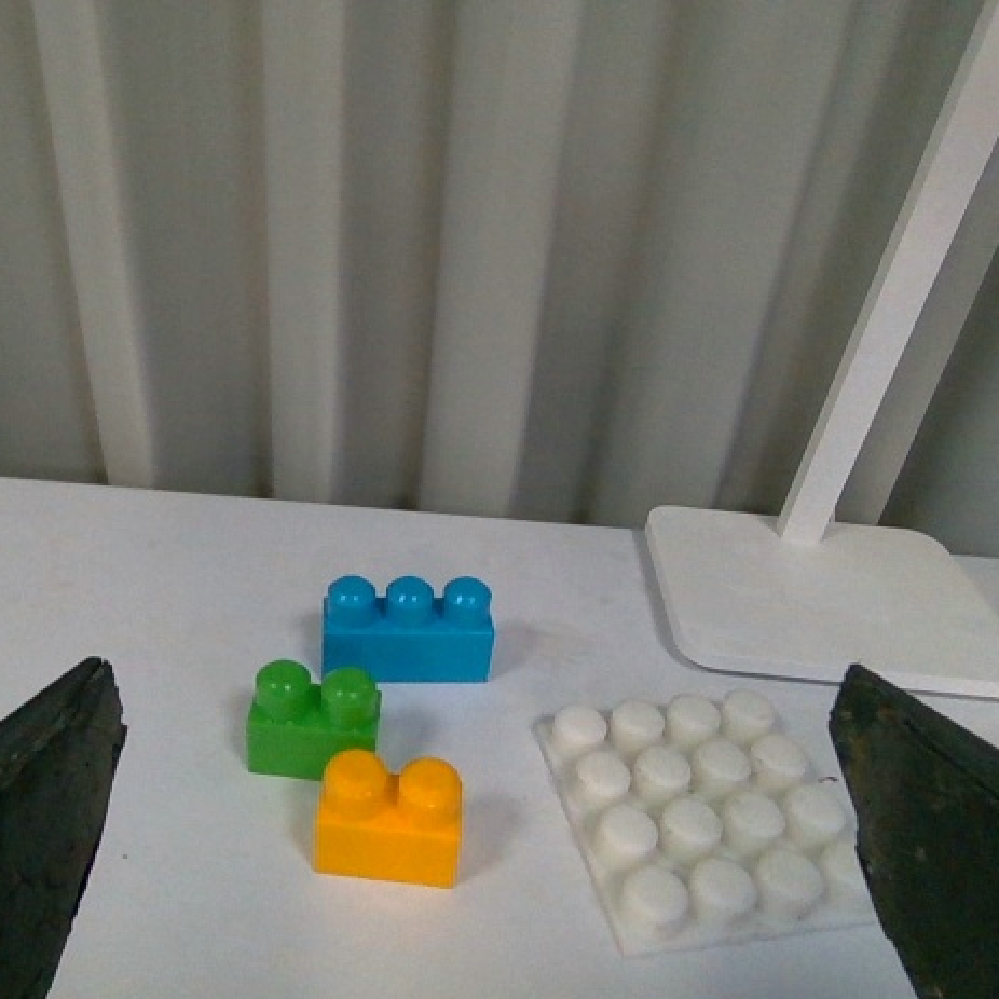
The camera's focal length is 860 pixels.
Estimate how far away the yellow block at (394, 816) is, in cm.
37.5
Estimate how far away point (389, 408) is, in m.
0.703
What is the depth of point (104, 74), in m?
0.538
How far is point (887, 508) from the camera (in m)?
0.718
